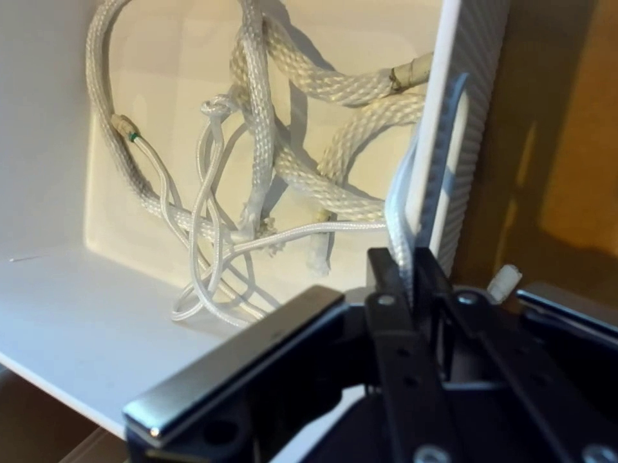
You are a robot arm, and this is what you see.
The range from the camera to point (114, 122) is 45 centimetres.
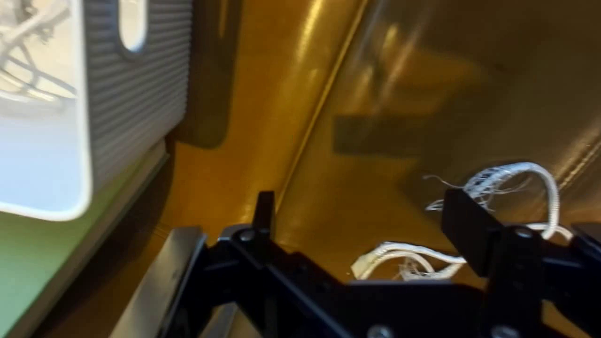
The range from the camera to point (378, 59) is 27 centimetres.
